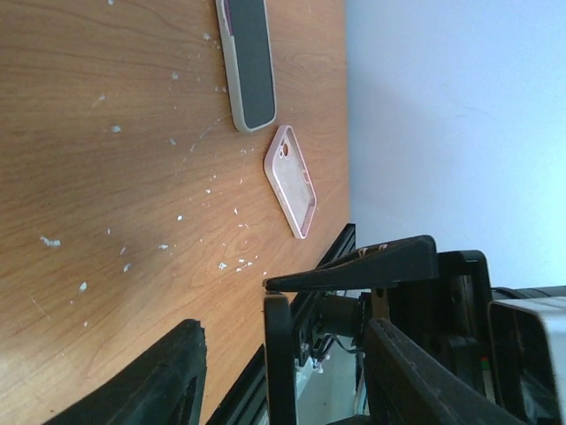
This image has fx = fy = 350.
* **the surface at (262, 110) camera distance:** 34.4 cm.
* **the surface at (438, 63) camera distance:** 66.9 cm.
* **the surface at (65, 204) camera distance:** 17.6 cm.
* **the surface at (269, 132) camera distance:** 39.0 cm.
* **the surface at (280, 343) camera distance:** 11.0 cm.
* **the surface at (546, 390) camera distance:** 10.6 cm.
